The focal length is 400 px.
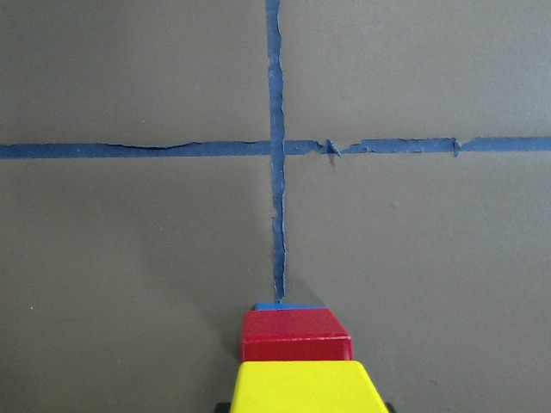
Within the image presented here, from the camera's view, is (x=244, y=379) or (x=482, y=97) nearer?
(x=244, y=379)

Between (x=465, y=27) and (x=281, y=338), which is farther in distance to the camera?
(x=465, y=27)

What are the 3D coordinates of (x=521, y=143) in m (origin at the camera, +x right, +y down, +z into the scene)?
(0.173, -0.046, 0.281)

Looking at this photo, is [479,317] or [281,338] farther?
[479,317]

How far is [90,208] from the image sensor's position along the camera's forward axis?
0.269 m

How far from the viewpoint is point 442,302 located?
10.93 inches

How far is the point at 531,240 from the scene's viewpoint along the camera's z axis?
0.281 meters

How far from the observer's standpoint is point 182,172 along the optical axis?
27.2 centimetres

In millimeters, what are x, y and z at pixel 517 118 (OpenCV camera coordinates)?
(171, -64, 282)

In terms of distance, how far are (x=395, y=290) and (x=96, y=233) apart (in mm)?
207

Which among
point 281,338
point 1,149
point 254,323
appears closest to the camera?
point 281,338

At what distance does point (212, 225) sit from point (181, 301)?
5.5 centimetres

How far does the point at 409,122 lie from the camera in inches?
10.96

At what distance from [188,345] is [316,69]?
0.208 meters

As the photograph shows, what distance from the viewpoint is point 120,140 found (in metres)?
0.270

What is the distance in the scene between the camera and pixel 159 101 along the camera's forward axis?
10.69 inches

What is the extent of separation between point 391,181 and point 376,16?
4.53 inches

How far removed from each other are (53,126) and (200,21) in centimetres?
12.2

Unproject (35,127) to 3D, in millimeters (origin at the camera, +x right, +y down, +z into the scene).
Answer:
(-161, -54, 268)

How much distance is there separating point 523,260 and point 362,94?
0.163 meters

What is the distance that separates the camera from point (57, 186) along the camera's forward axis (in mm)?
268

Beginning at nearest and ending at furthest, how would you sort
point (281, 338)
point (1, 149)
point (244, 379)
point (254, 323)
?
point (244, 379) → point (281, 338) → point (254, 323) → point (1, 149)

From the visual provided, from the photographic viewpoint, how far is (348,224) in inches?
10.85
